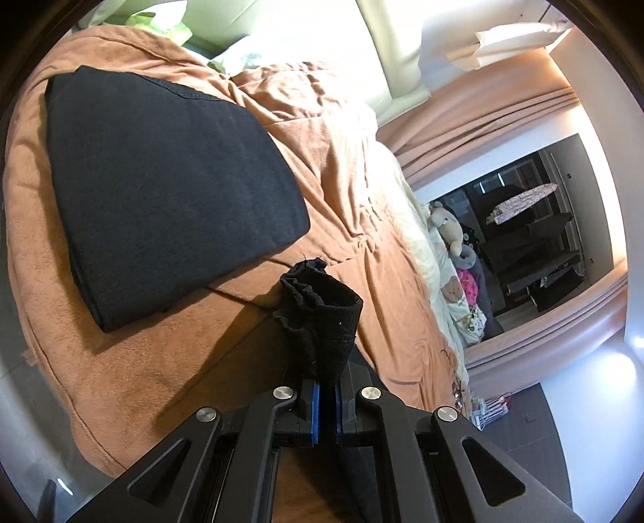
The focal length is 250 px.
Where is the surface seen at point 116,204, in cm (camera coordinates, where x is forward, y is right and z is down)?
(10.5, -12.3, -4.4)

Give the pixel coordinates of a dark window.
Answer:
(535, 237)

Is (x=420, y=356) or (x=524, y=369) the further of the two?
(x=524, y=369)

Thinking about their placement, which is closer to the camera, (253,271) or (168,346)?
(168,346)

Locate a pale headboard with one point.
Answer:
[387, 60]

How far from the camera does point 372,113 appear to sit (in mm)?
734

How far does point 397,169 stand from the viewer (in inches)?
45.74

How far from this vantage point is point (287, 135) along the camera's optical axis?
1.233 feet

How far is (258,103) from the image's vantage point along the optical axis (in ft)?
1.17

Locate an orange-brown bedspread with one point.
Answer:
(354, 225)

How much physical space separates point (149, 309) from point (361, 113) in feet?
2.40

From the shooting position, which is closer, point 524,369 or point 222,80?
point 222,80

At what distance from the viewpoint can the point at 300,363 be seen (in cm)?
10.0

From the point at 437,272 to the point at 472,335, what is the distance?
0.92 meters

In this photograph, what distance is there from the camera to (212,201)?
0.18 metres

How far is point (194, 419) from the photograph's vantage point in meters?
0.06

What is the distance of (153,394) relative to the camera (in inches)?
4.38

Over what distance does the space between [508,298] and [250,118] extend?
9.271ft

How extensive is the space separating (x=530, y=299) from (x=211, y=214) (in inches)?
115.26

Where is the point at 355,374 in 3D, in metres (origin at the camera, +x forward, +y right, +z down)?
(0.095, 0.013, 0.039)
